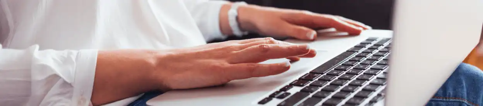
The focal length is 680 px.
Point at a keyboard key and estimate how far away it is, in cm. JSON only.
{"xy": [332, 63], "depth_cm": 79.6}
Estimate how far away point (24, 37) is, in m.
0.79
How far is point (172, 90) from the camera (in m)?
0.73
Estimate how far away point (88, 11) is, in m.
0.82
